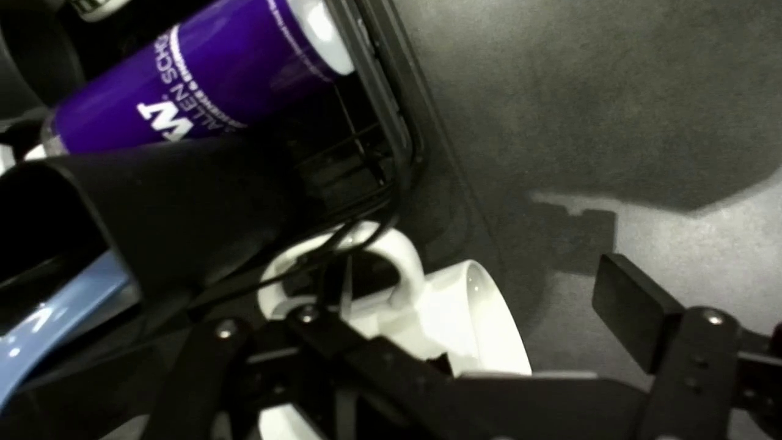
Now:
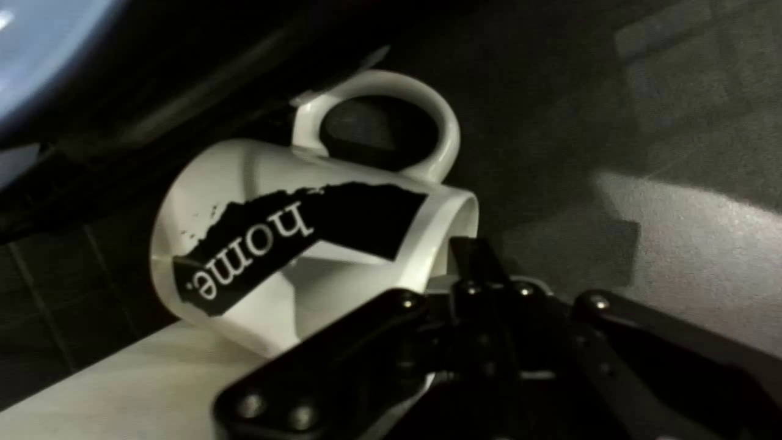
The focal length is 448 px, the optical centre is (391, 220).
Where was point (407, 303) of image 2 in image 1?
on the gripper
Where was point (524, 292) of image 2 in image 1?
on the gripper
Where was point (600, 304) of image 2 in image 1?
on the gripper
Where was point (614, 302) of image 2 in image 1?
on the gripper
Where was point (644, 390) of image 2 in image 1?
on the gripper
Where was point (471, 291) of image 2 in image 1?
on the gripper
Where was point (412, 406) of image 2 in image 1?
on the gripper
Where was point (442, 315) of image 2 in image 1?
on the gripper
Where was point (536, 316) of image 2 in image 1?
on the gripper
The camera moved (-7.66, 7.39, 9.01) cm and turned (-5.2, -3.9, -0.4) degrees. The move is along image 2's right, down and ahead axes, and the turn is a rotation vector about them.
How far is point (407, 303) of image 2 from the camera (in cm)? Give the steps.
Same point in image 1: it moves with the camera, so can't triangulate
Depth ≈ 11.6 cm
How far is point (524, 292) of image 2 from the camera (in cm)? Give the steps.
Same point in image 1: it moves with the camera, so can't triangulate
Depth ≈ 12.5 cm
